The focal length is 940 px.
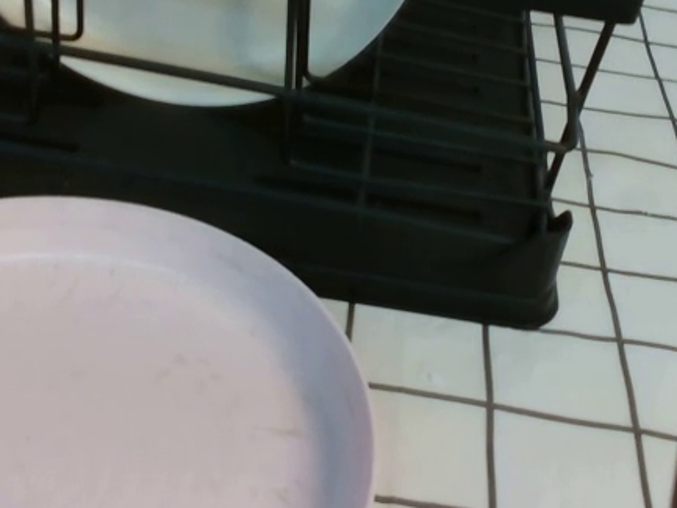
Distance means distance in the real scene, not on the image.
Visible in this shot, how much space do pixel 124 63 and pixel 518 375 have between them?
0.175 meters

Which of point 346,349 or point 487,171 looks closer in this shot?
point 346,349

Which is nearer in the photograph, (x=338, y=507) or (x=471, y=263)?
(x=338, y=507)

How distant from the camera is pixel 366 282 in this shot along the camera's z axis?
0.337 metres

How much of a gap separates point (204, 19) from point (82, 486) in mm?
188

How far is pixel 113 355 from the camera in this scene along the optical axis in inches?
11.87

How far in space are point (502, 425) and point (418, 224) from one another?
73 millimetres

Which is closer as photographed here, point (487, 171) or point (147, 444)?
point (147, 444)

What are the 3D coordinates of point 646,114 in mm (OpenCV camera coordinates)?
(154, -70, 470)

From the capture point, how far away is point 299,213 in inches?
13.09

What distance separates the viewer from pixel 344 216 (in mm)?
331

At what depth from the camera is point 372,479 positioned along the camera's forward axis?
26.1 cm

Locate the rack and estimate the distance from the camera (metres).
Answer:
(388,196), 0.355 metres

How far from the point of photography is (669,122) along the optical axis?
0.467 m

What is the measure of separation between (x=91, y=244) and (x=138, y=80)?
0.257ft

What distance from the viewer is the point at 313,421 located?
0.947ft

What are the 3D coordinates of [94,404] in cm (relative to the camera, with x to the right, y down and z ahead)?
(-7.3, 4.5, 28.8)

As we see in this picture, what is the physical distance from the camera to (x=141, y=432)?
28.4 cm
